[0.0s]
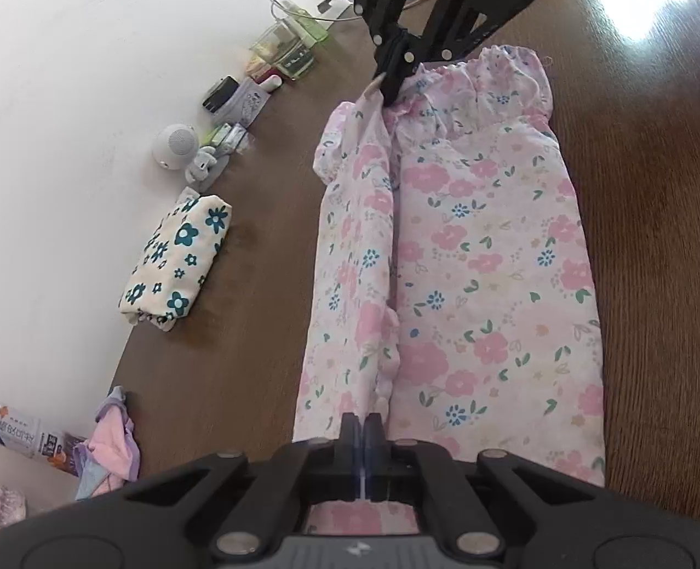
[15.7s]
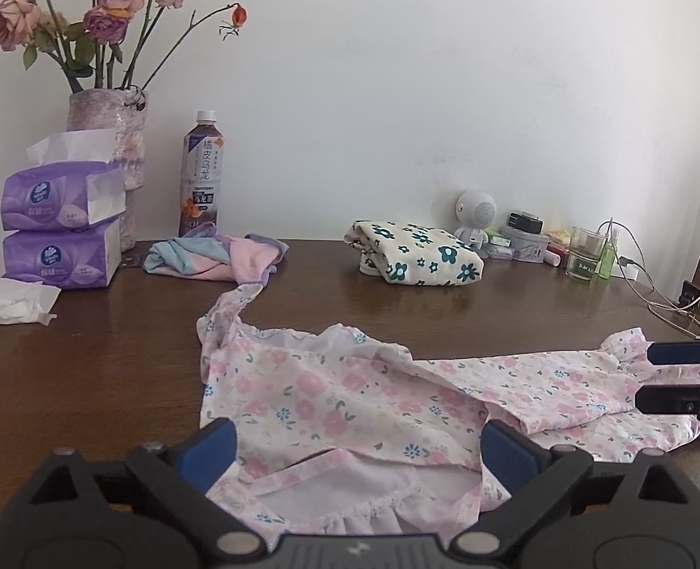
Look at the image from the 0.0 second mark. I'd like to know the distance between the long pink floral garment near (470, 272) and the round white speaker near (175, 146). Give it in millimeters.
about 595mm

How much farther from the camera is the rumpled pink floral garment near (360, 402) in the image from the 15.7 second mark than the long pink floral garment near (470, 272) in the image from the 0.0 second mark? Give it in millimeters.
54mm

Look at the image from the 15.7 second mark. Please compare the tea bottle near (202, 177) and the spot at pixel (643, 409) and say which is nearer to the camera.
the spot at pixel (643, 409)

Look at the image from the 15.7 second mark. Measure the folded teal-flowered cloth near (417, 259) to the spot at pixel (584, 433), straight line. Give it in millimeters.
about 325mm

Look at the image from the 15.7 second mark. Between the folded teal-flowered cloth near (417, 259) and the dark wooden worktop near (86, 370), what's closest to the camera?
the dark wooden worktop

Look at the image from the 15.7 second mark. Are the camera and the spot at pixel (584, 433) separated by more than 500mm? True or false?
false

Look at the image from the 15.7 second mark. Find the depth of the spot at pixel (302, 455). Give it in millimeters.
about 210mm

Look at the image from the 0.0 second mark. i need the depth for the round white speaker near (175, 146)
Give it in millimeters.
about 621mm

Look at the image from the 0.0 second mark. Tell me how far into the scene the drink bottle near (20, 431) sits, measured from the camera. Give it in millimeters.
about 405mm

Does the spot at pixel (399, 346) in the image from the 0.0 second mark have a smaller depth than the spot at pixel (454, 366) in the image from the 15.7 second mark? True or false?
true

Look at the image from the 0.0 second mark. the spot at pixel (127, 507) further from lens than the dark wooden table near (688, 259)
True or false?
false

